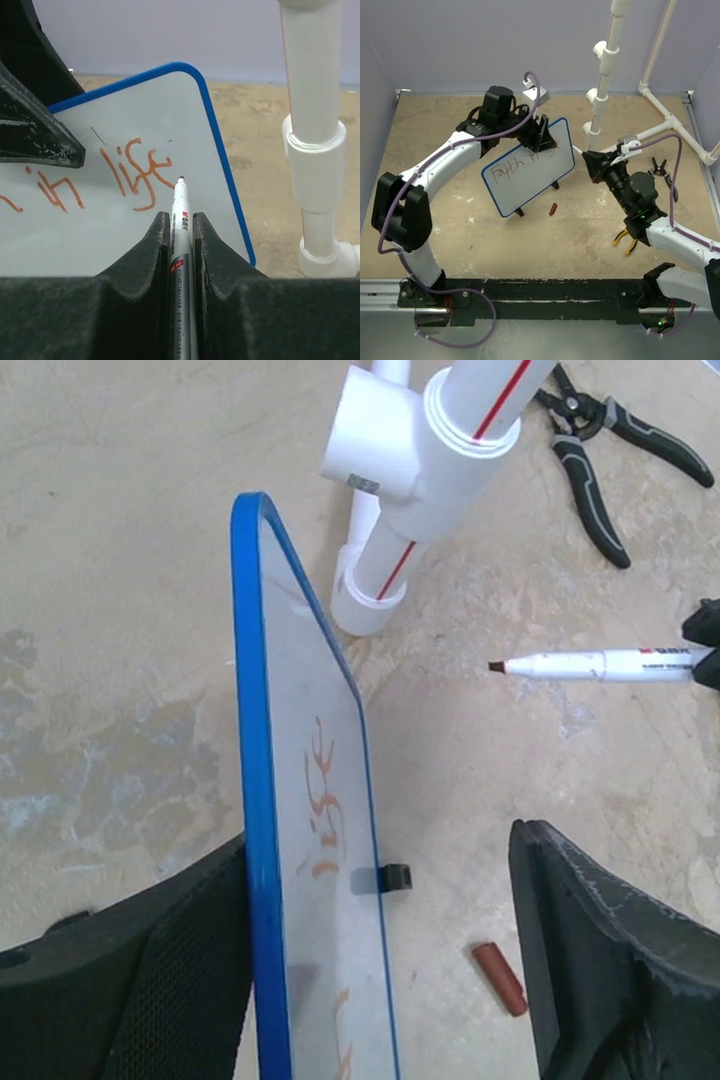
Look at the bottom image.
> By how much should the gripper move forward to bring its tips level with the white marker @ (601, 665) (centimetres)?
5.6cm
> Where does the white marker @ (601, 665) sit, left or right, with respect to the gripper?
right
